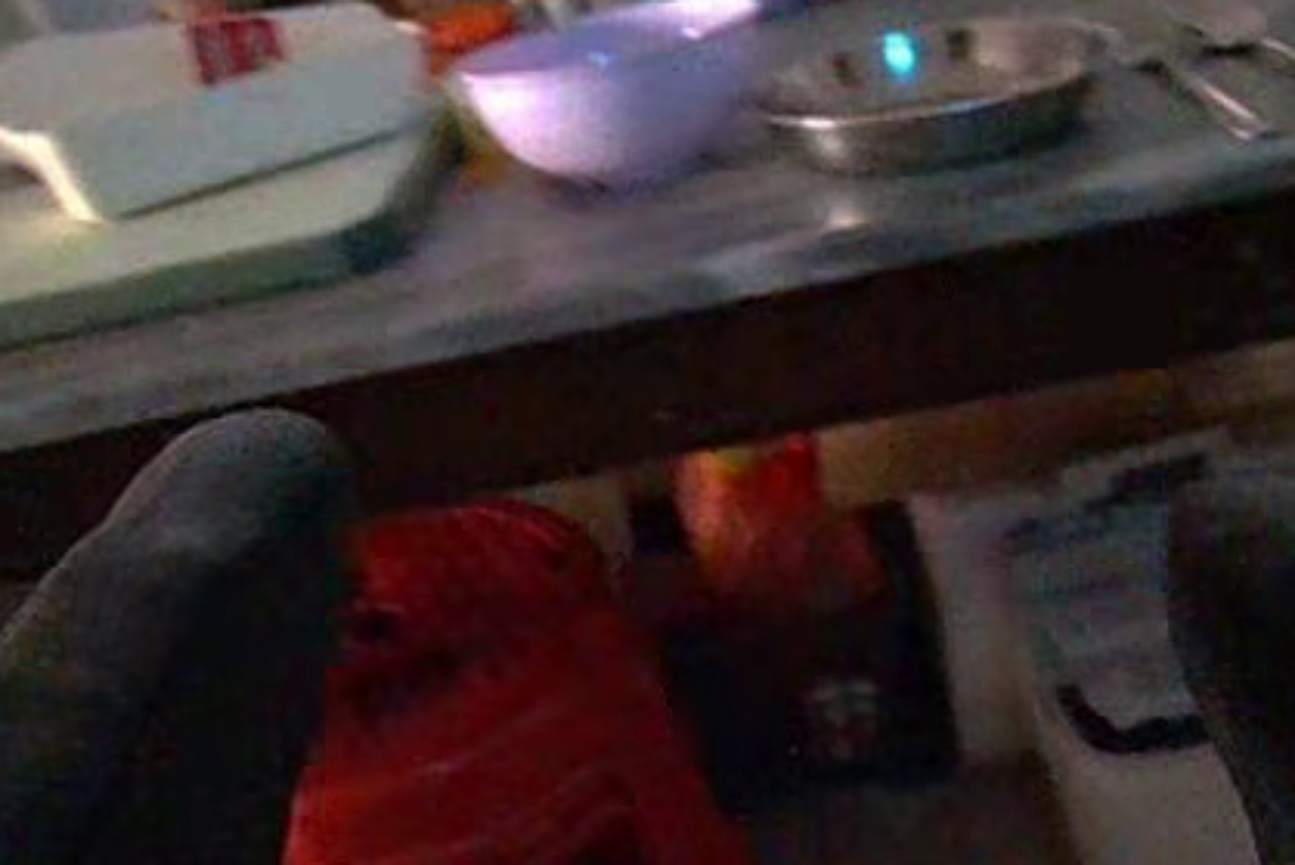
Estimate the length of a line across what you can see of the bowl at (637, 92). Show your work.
True size: about 12.3 cm
Edges: (485, 123), (755, 69)
Size in pixels = sqrt((755 - 485)^2 + (123 - 69)^2) = 275 px
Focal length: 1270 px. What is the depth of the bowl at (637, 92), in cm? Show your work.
Distance from the camera = focal length * true size / size in pixels = 1270 * 12.3 / 275 = 56.8 cm
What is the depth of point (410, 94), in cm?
68.5
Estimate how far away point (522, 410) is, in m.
0.494
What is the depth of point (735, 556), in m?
1.135
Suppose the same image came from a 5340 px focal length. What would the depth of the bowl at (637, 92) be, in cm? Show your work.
Distance from the camera = focal length * true size / size in pixels = 5340 * 12.3 / 275 = 238.8 cm
